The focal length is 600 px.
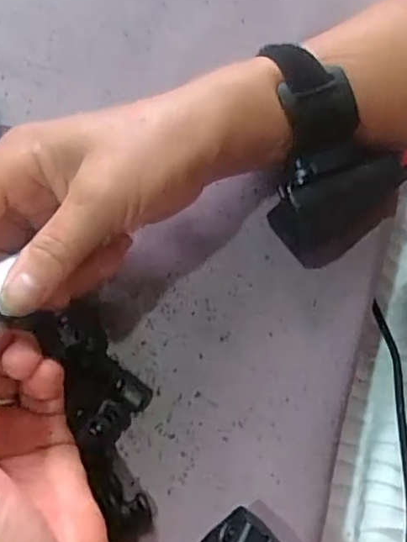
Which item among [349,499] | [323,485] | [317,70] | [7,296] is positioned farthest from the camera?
[349,499]

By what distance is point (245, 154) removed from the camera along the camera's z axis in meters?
0.279

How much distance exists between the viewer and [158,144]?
0.797 feet

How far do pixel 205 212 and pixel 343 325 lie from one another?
0.316 ft

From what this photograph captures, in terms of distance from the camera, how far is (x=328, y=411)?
31.6 centimetres

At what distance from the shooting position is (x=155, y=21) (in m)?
0.364

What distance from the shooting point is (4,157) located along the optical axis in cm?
24.6

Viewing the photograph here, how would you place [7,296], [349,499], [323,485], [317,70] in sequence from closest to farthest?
[7,296] → [317,70] → [323,485] → [349,499]

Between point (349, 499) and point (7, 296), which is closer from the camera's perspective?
point (7, 296)

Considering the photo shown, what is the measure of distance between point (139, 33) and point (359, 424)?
0.959 ft

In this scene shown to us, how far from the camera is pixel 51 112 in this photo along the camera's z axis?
35.0 cm

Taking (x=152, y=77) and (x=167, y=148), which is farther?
(x=152, y=77)

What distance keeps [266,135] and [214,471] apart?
0.543 ft

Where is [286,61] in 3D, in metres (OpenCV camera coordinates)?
(0.041, -0.102, 0.277)

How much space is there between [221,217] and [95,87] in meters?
0.113

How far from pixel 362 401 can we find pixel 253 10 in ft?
0.886

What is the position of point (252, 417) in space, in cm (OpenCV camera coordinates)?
(2.5, 7.0, 31.6)

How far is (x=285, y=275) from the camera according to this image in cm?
32.9

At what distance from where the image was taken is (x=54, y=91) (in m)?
0.351

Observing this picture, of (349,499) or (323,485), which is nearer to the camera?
(323,485)

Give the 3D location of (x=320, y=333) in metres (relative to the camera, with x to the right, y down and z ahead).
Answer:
(0.062, 0.031, 0.325)

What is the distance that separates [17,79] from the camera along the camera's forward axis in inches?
13.89

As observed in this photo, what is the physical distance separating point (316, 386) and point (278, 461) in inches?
1.59
